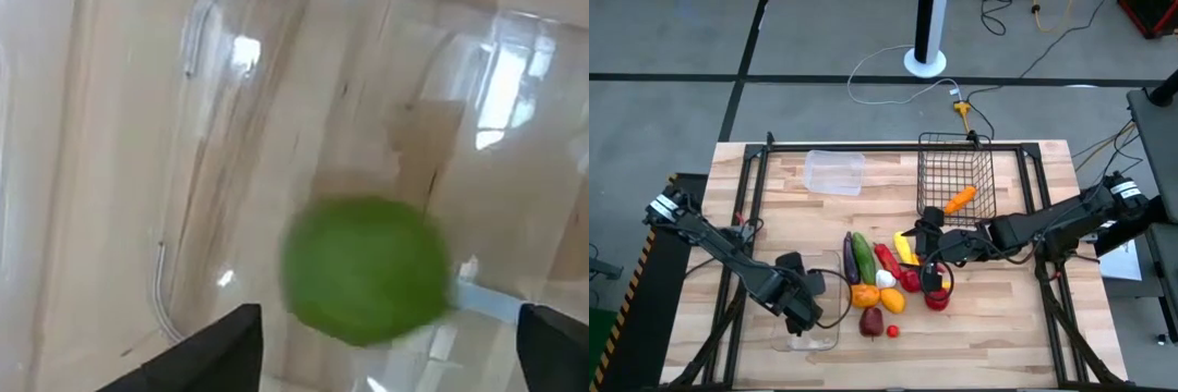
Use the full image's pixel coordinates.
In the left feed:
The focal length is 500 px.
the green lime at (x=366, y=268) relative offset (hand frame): Left: 0.5 centimeters, up: 0.1 centimeters, forward: 2.9 centimeters
